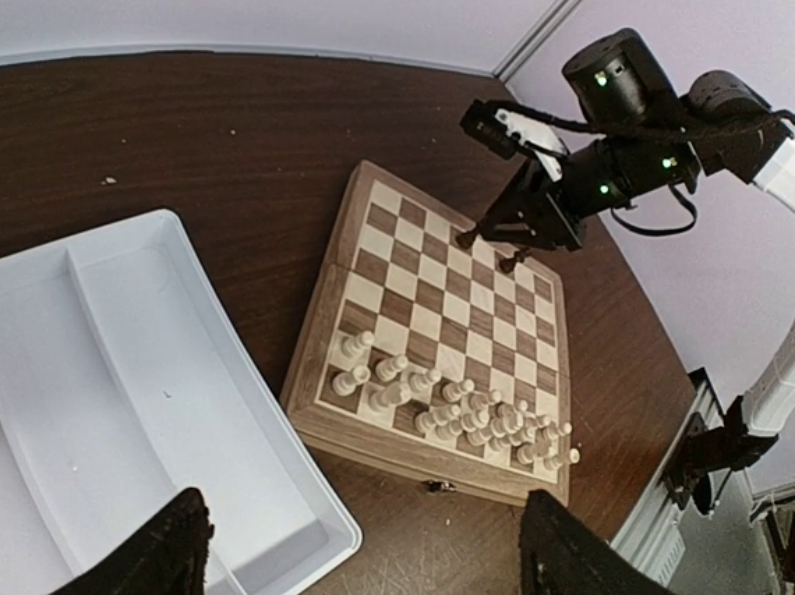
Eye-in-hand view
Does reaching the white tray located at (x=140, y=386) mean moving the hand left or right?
Left
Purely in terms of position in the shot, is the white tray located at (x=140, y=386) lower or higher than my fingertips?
Higher
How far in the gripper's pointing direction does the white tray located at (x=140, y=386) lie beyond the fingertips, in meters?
0.17 meters
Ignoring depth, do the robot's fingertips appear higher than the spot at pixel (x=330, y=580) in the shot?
Yes
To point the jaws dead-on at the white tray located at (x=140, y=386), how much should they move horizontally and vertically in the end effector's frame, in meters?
Left: 0.15 meters, down: 0.10 meters
